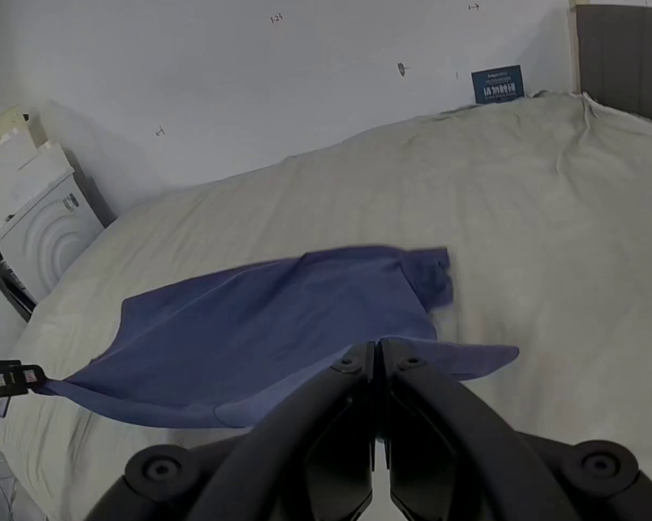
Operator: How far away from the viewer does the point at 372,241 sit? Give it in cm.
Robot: 49.8 centimeters.
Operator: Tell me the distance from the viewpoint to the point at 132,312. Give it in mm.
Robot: I'd estimate 593 millimeters.
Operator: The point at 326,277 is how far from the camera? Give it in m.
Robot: It's about 0.449 meters away.
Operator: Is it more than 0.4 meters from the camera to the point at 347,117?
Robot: Yes.
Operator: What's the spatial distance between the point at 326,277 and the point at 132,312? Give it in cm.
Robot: Estimated: 45.9 centimeters.
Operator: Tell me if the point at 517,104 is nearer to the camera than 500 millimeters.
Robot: No.
